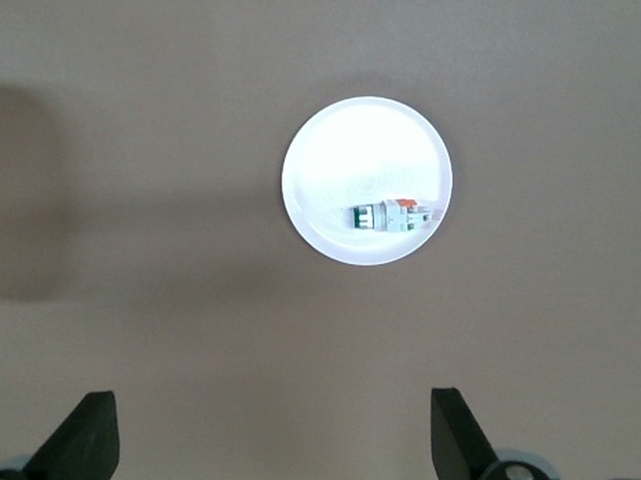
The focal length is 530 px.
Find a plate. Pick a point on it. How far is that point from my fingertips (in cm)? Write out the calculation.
Where the fingertips would meet: at (274, 399), depth ≈ 16.4 cm
Plate: at (366, 151), depth ≈ 58.4 cm
Forward = object depth - fingertip depth = 58.4 - 16.4 = 42.0 cm
Right of the fingertips ≈ 7.3 cm
Down from the fingertips ≈ -11.8 cm
Distance = √(forward² + right² + down²) = √(42.0² + 7.3² + (-11.8)²) = 44.2 cm
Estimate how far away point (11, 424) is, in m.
0.665
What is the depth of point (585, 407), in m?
0.635
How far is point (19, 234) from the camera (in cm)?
62.0
